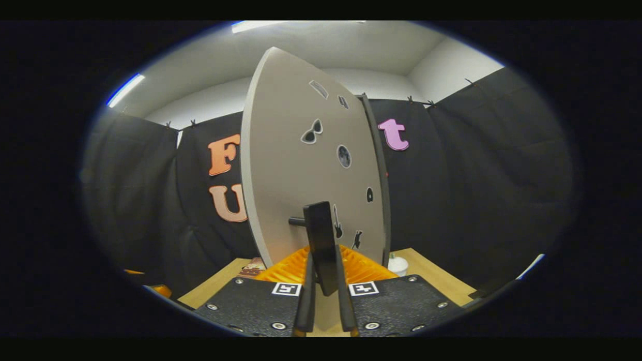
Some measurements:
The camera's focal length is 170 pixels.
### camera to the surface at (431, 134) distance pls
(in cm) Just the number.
106

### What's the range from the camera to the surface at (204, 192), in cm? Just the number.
103

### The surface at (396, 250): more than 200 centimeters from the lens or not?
No

